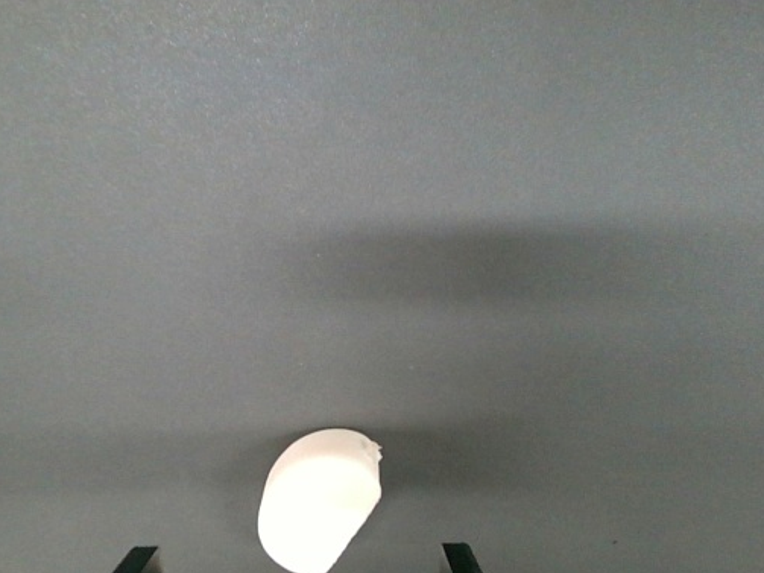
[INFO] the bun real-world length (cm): 6.7
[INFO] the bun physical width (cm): 4.7
